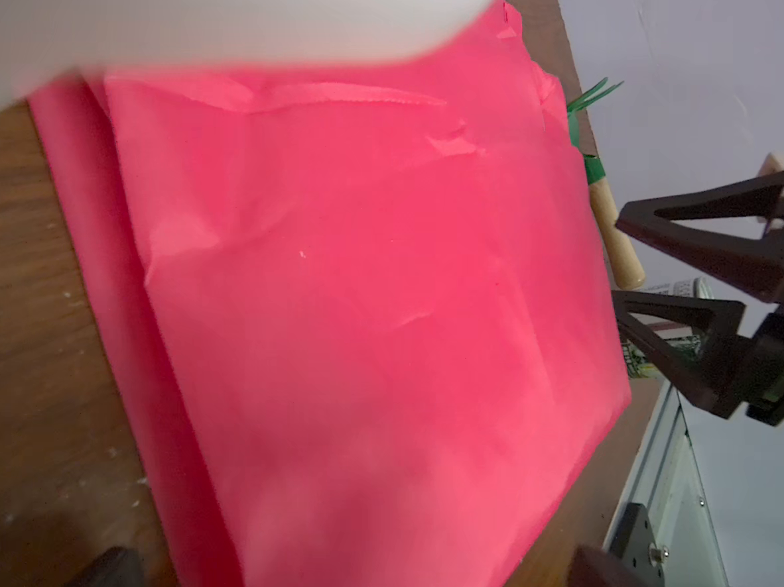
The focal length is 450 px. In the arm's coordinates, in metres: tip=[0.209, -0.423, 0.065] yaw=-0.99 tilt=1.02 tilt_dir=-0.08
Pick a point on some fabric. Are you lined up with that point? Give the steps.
Fabric: pixel (335, 235)
Spot straight below the gripper: (287, 531)
Error right in the image ≈ 0.008 m
Error up in the image ≈ 0.074 m
Image right, in the arm's axes = (cos(yaw), sin(yaw)) = (cos(-0.99), sin(-0.99)) = (0.549, -0.836)
Image up, in the arm's axes = (-sin(yaw), cos(yaw)) = (0.836, 0.549)
Move = error right * image right + error up * image up = 0.008 * (0.549, -0.836) + 0.074 * (0.836, 0.549) = (0.066, 0.034) m
Target = tip + move = (0.209, -0.423) + (0.066, 0.034) = (0.275, -0.389) m
Distance to move = sqrt(0.066^2 + 0.034^2) = 0.074 m
Lined up (within 0.02 m)? 0.074 >= 0.02, so no
